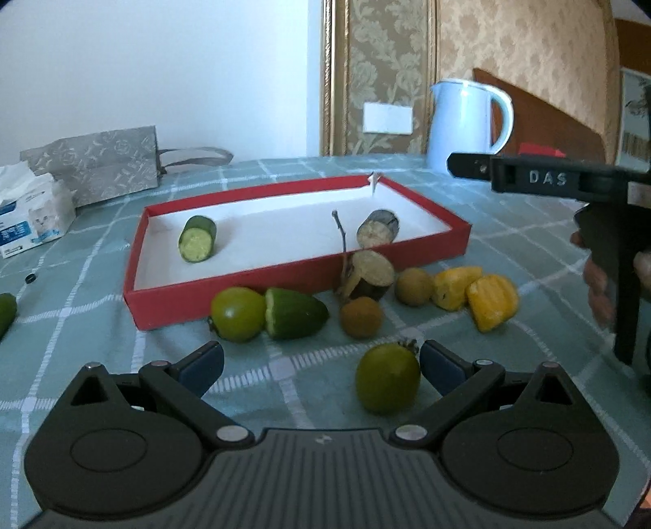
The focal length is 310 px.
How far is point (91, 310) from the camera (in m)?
0.201
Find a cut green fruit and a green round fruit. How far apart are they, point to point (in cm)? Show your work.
Cut green fruit: at (295, 315), depth ≈ 18.1 cm
Green round fruit: at (238, 309), depth ≈ 17.4 cm
Offset in the image plane ≈ 3.3 cm
Depth offset = 18.1 - 17.4 = 0.7 cm
Straight-line distance = √(offset in the image plane² + depth offset²) = √(3.3² + 0.7²) = 3.4 cm
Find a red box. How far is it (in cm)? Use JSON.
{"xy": [163, 304], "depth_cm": 18.3}
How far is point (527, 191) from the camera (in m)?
0.145
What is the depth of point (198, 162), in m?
0.606
